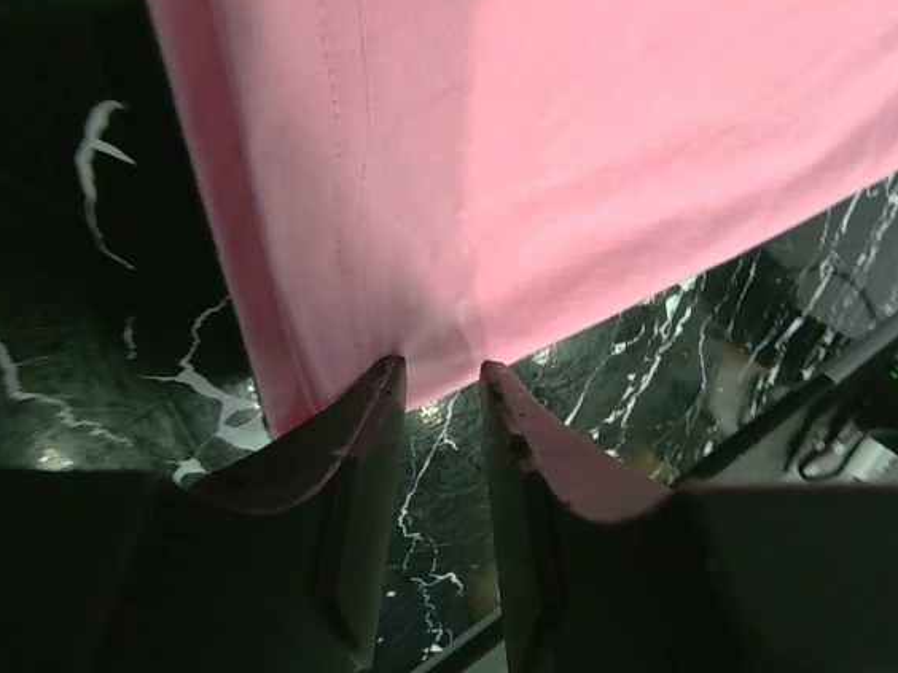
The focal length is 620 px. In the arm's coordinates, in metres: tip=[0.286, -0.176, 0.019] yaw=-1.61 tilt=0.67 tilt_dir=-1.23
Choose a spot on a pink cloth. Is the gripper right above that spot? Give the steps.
Pink cloth: at (476, 128)
Spot straight below the gripper: (421, 362)
Error right in the picture ≈ 0.013 m
Error up in the picture ≈ 0.058 m
Picture right, in the arm's axes = (cos(yaw), sin(yaw)) = (cos(-1.61), sin(-1.61)) = (-0.039, -0.999)
Picture up, in the arm's axes = (-sin(yaw), cos(yaw)) = (0.999, -0.039)
Move = error right × picture right + error up × picture up = 0.013 × (-0.039, -0.999) + 0.058 × (0.999, -0.039) = (0.057, -0.015) m
New position = tip + move = (0.286, -0.176) + (0.057, -0.015) = (0.343, -0.191) m
Distance to move = √(0.057² + (-0.015)²) = 0.059 m
Lined up (within 0.02 m)? 0.059 ≥ 0.02, so no
